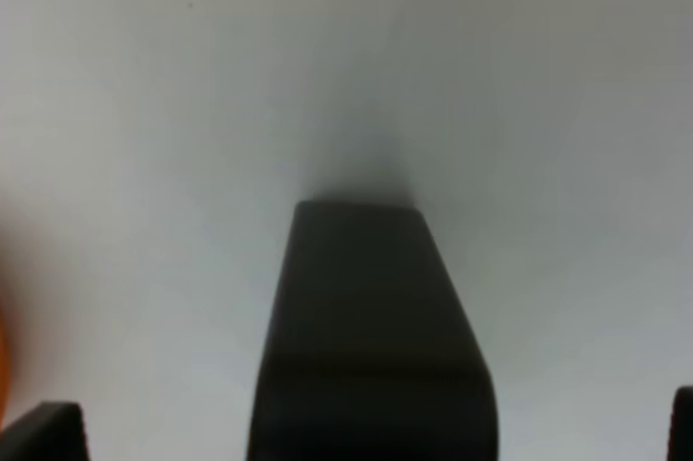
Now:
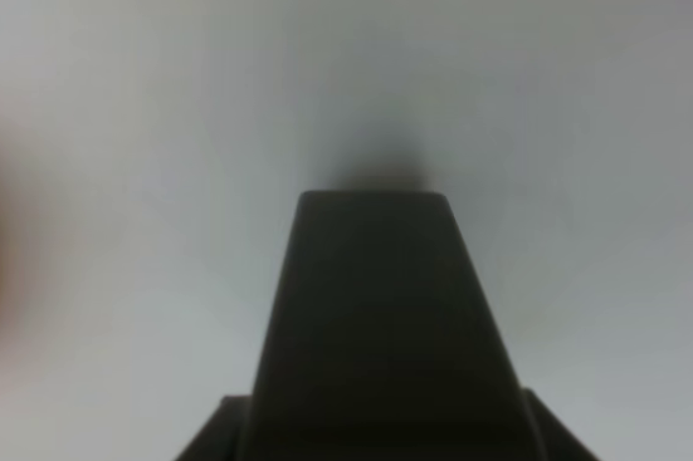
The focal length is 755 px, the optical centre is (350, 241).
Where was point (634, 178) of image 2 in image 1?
[596, 213]
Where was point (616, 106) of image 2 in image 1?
[572, 149]
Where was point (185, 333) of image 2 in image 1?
[196, 377]
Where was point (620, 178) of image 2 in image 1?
[583, 214]
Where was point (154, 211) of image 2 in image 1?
[163, 267]
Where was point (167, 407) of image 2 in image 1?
[183, 447]
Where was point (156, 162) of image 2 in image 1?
[163, 223]
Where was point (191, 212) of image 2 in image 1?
[196, 266]
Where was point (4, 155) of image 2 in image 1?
[30, 224]
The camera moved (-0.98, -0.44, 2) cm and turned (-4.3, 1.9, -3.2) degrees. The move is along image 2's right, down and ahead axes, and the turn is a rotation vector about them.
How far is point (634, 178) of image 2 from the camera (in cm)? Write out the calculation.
In image 1: (596, 213)
Lens distortion: small
Without the rotation = (596, 213) rotated by (4.3, -1.9, 3.2) degrees = (572, 170)
Shift in x = 572 - 634 = -62 px
Pixels from centre = 572 - 350 = 222 px
Depth = (focal length * move right - pixels from centre * move ahead) / shift = (755 * (-0.98) - 222 * 2) / (-62) = (-739.9 - 444) / (-62) = -1183.9 / (-62) = 19.1 cm
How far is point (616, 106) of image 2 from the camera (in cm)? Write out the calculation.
In image 1: (572, 149)
Lens distortion: small
Without the rotation = (572, 149) rotated by (4.3, -1.9, 3.2) degrees = (554, 104)
Shift in x = 554 - 616 = -62 px
Pixels from centre = 554 - 350 = 204 px
Depth = (focal length * move right - pixels from centre * move ahead) / shift = (755 * (-0.98) - 204 * 2) / (-62) = (-739.9 - 408) / (-62) = -1147.9 / (-62) = 18.5 cm
